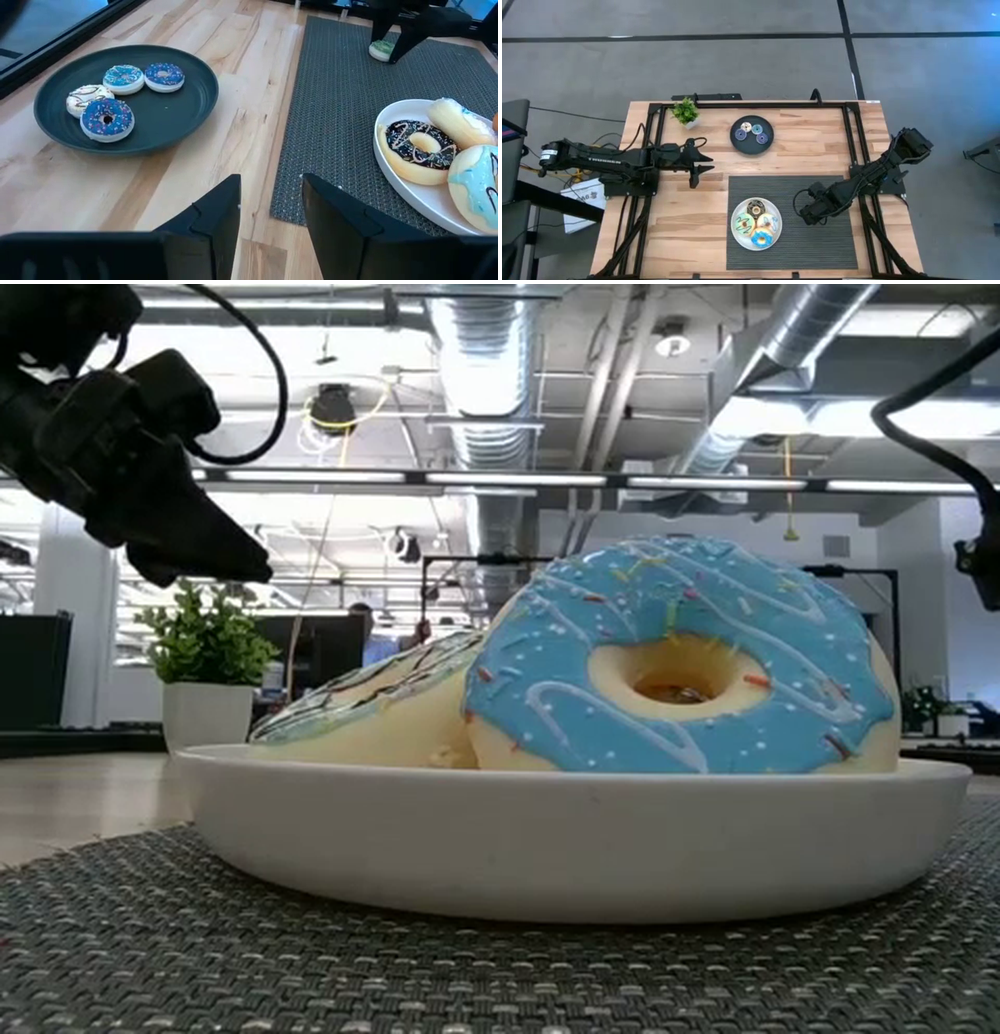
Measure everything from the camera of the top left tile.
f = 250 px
Along the approach axis only, how far from the fingertips to the black plate @ (x=194, y=116) in cm? Reply in plain English. The gripper's remaining advance to be level with the black plate @ (x=194, y=116) is 18.9cm.
The black plate @ (x=194, y=116) on the left side of the tool? Yes.
